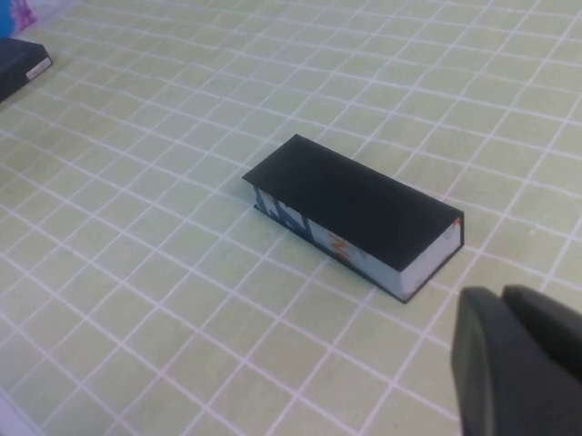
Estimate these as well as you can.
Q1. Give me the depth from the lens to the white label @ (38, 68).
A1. 28.3 inches

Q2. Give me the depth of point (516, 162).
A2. 18.2 inches

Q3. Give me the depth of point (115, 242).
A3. 19.4 inches

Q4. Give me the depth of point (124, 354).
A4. 16.1 inches

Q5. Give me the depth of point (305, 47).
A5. 25.5 inches

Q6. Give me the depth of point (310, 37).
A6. 26.1 inches

